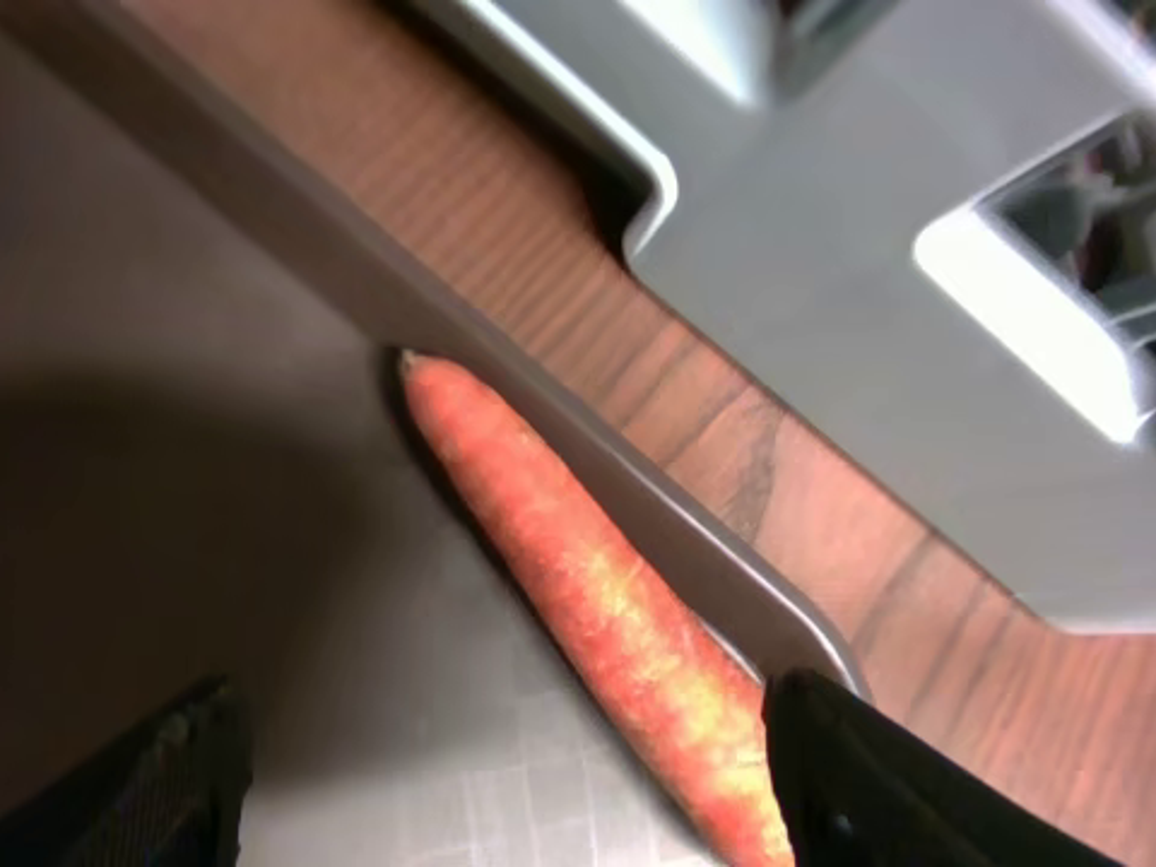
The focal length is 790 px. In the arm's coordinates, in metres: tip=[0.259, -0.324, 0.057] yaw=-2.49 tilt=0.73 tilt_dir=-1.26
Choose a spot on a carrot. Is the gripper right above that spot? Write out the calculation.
Carrot: at (675, 689)
Where the gripper would land: (410, 673)
Offset right in the image ≈ 0.045 m
Offset up in the image ≈ -0.002 m
Image right, in the arm's axes = (cos(yaw), sin(yaw)) = (cos(-2.49), sin(-2.49)) = (-0.795, -0.606)
Image up, in the arm's axes = (-sin(yaw), cos(yaw)) = (0.606, -0.795)
Move = offset right × image right + offset up × image up = 0.045 × (-0.795, -0.606) + (-0.002) × (0.606, -0.795) = (-0.037, -0.026) m
Target = tip + move = (0.259, -0.324) + (-0.037, -0.026) = (0.222, -0.350) m
Length of the move = √((-0.037)² + (-0.026)²) = 0.045 m
Lined up (within 0.02 m)? 0.045 ≥ 0.02, so no
